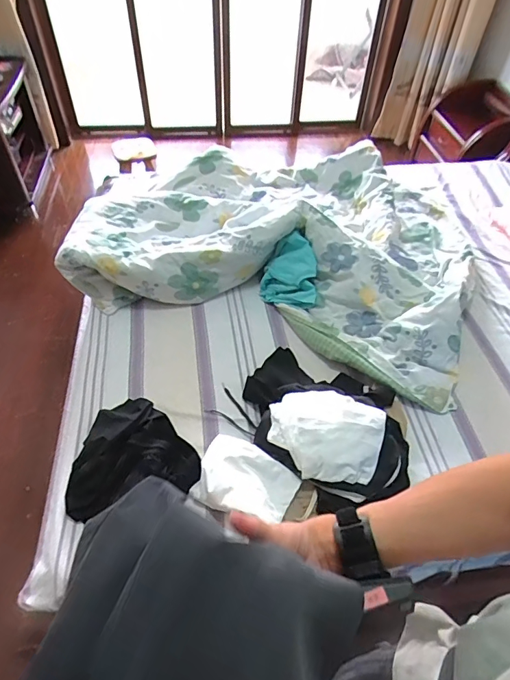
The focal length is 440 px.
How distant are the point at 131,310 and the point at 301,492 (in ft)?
2.68

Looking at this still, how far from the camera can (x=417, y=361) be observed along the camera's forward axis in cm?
130.8

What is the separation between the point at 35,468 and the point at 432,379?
1295mm

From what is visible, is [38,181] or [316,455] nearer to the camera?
[316,455]

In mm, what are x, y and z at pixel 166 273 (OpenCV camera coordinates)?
(-282, -212, 1400)

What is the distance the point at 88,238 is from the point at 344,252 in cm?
82.6

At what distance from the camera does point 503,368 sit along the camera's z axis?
4.393 ft

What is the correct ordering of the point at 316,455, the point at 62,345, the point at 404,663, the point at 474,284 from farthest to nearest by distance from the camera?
the point at 62,345, the point at 474,284, the point at 316,455, the point at 404,663

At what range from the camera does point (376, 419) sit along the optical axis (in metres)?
1.09

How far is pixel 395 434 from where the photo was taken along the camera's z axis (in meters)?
1.15

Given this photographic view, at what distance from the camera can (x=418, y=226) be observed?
1.78 meters

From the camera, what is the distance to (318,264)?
1.47 m

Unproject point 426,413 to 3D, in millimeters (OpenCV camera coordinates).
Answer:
(487, 207, 1253)

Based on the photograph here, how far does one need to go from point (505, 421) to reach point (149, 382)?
1020 mm

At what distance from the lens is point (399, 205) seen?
181.3cm

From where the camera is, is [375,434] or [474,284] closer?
[375,434]

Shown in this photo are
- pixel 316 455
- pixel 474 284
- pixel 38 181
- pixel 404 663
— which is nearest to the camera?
pixel 404 663

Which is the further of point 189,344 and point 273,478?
point 189,344

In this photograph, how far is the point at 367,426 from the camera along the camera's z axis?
1.07 metres

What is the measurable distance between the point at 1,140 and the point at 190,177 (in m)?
1.08

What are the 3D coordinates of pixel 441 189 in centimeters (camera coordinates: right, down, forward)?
(84.5, -68.0, 199.7)

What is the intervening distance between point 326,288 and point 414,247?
0.44m

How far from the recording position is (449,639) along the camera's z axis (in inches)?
18.26
